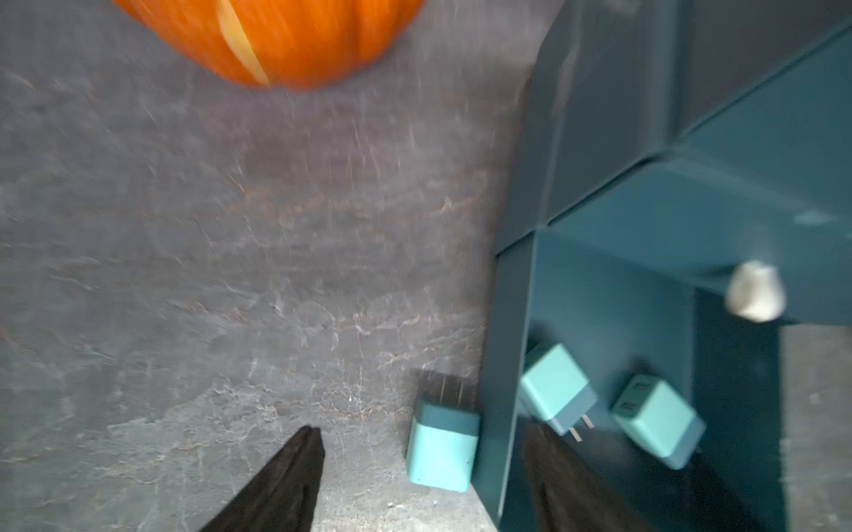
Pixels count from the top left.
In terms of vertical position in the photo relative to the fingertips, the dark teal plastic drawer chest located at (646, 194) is further up.
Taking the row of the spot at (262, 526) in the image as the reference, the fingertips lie above it.
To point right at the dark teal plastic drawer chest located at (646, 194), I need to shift 8.8 centimeters right and 6.0 centimeters up.
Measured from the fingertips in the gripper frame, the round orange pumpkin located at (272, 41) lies 8.2 centimeters left, 11.9 centimeters up and 13.6 centimeters forward.
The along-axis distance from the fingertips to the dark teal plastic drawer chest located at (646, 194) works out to 5.5 centimeters.
